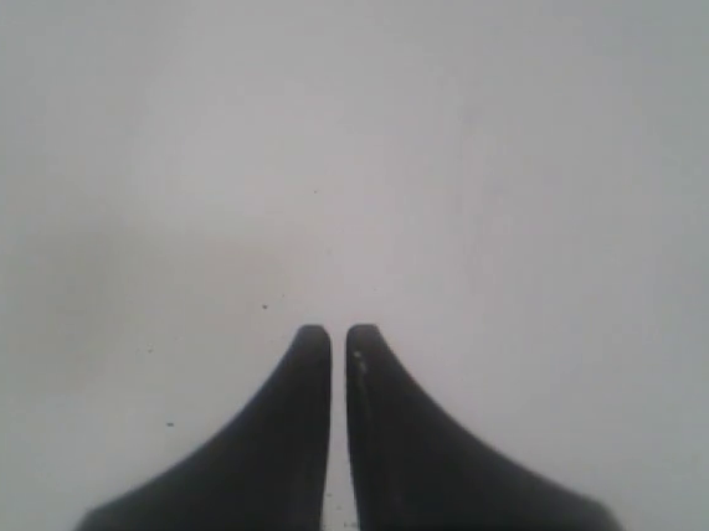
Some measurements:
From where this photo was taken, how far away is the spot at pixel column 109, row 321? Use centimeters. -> About 53.5 centimeters.
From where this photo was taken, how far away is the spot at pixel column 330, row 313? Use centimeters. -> About 51.8 centimeters.
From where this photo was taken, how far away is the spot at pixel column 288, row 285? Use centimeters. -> About 52.6 centimeters.
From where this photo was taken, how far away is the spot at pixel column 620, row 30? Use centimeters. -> About 54.7 centimeters.
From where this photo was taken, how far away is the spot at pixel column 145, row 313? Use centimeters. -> About 53.3 centimeters.
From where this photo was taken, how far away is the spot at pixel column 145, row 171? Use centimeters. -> About 55.9 centimeters.
